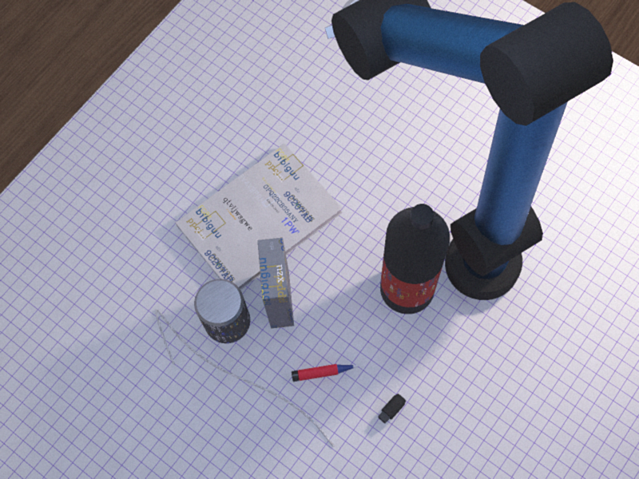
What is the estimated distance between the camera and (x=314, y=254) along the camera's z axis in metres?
1.49

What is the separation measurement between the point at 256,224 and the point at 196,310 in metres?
0.21

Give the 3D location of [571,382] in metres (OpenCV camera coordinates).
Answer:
(0.388, 0.221, 1.400)

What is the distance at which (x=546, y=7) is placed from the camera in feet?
8.54

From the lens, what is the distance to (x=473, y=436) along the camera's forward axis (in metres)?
1.38

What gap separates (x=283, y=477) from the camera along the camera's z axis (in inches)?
53.61

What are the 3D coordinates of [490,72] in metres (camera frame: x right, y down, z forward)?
(0.179, -0.175, 0.949)

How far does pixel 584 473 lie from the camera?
1352mm

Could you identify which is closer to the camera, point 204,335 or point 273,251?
point 273,251

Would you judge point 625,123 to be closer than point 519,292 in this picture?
No

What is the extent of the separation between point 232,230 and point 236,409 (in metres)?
0.29

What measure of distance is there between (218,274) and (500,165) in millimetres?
545

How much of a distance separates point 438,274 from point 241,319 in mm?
303

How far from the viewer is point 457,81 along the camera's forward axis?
1595 mm

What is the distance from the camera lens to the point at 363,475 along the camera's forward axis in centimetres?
135.9

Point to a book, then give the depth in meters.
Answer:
[257, 215], 1.494 meters

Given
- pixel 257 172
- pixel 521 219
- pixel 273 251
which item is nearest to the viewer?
pixel 521 219

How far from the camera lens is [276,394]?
140.3 centimetres
